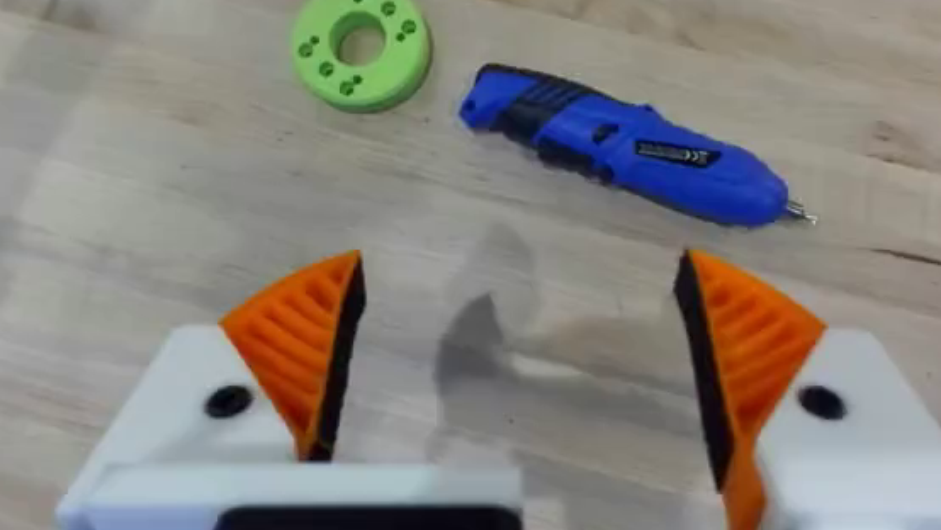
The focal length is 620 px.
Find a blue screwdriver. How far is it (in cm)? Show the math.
Location: (629, 124)
Edge pixels: (471, 88), (804, 211)
Size in the image = √((804 - 471)² + (211 - 88)²) = 355 px
True size ≈ 22.7 cm
Depth = focal length × true size / size in the image = 620 × 22.7 / 355 = 39.6 cm
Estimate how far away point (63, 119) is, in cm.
42.5
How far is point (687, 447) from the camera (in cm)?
38.5
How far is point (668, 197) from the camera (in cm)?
37.6
